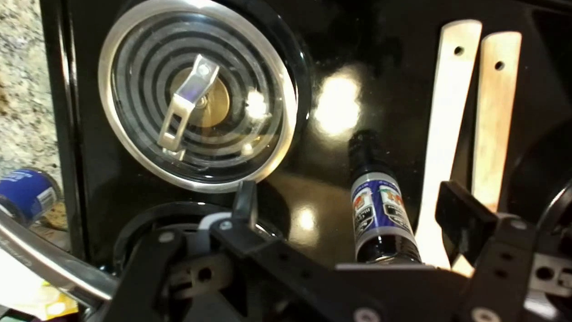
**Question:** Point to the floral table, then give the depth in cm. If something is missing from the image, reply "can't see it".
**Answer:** can't see it

**Question:** Work out which of the purple-labelled seasoning bottle and pixel [438, 301] is closer to the camera. If something is missing from the image, reply "can't see it".
**Answer:** Pixel [438, 301], I think.

**Question:** Which one is farther, camera-wise: pixel [401, 291] or pixel [485, 41]?
**Answer:** Pixel [485, 41] is farther.

